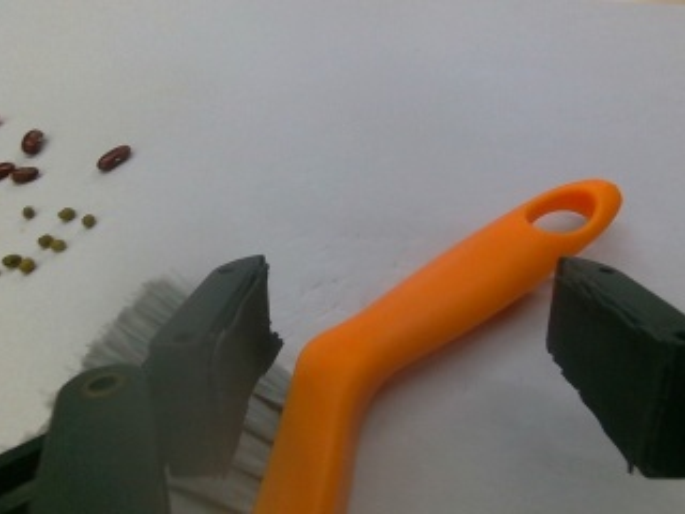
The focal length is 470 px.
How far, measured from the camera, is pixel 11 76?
10.84 inches

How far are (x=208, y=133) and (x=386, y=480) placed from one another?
16.8cm

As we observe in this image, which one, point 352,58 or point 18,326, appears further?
point 352,58

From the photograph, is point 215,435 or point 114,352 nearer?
point 215,435

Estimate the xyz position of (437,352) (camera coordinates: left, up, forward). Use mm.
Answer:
(-28, -27, 133)

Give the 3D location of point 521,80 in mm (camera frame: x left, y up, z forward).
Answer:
(-86, 85, 219)

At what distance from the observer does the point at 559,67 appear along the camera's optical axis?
0.223 m

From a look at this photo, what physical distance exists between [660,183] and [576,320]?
0.389ft

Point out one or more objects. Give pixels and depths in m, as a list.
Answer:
- orange handle (429, 300): 0.126 m

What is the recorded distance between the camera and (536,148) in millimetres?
185

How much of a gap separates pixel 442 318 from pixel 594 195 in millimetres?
64

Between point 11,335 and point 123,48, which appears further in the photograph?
point 123,48

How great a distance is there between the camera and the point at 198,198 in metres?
0.187

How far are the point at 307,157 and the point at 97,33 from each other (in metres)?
0.203

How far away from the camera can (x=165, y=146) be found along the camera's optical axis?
21.3cm

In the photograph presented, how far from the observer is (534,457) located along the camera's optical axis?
4.37 inches

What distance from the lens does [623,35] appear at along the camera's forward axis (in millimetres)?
237

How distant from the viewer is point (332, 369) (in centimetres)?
9.4
